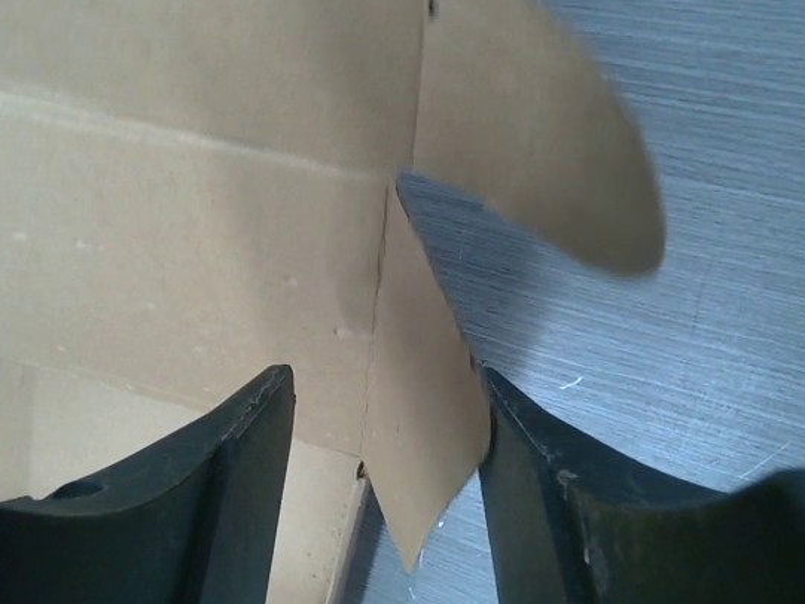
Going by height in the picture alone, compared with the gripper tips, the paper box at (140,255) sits higher.
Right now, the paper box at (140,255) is 208 millimetres from the gripper tips.
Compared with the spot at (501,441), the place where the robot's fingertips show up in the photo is higher.
